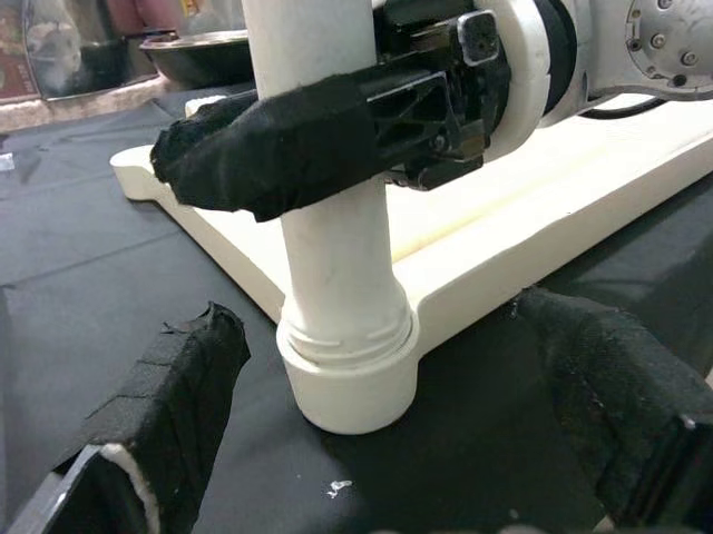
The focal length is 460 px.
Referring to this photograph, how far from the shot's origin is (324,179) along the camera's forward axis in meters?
0.104

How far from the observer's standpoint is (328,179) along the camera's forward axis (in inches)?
4.10

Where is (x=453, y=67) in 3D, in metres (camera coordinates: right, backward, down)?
(0.024, -0.114, -0.051)

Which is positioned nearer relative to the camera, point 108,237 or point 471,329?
point 471,329

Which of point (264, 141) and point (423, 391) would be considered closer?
point (264, 141)

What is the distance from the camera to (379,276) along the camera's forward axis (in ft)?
0.495

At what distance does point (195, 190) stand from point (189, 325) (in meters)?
0.035

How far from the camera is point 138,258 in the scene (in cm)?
31.8

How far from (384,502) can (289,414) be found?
5.4cm

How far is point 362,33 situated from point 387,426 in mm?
138

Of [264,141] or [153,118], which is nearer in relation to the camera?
[264,141]

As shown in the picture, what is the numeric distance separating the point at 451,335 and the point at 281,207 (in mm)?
131

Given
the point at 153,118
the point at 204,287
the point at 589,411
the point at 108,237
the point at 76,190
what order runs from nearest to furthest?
1. the point at 589,411
2. the point at 204,287
3. the point at 108,237
4. the point at 76,190
5. the point at 153,118

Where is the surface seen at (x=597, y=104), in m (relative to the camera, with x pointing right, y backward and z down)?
(0.095, -0.180, -0.065)

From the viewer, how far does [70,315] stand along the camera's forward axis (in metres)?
0.266

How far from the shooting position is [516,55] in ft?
0.428

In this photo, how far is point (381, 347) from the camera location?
15.7 centimetres

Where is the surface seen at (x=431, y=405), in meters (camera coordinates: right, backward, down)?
(0.030, -0.186, 0.057)

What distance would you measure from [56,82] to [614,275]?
110.1 cm

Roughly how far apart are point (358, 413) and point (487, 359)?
6.8cm

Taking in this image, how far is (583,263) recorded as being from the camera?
263 millimetres

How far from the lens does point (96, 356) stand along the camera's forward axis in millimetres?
234

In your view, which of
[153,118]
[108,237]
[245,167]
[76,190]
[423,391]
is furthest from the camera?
[153,118]
